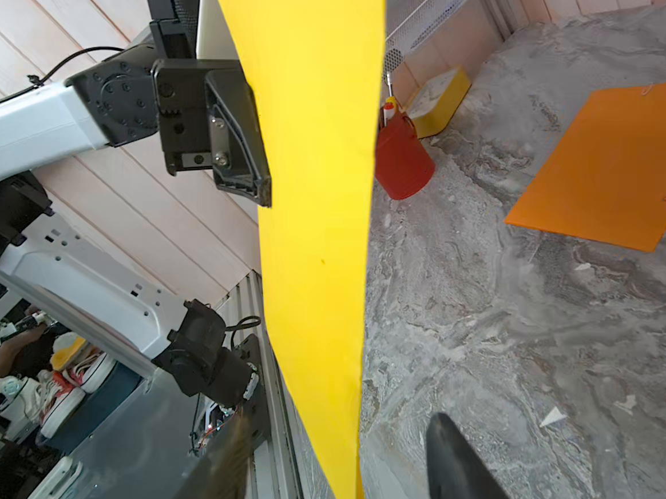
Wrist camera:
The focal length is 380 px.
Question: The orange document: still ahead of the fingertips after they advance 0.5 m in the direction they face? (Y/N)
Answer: N.

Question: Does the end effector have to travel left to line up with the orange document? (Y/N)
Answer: N.

